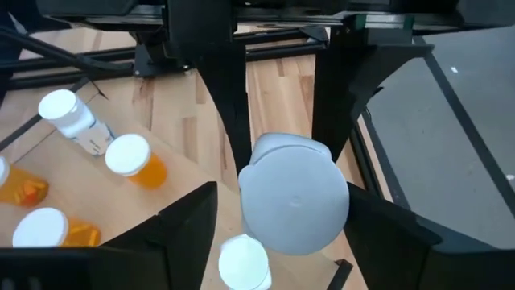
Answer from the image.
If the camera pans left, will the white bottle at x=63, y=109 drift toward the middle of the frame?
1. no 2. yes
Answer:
2
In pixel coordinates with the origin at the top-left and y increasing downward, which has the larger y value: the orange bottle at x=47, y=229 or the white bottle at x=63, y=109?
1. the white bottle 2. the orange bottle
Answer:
2
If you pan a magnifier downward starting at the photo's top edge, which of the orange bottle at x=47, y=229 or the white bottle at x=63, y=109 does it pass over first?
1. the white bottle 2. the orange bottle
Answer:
1
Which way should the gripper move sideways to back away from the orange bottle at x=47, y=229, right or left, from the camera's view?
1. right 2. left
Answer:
1
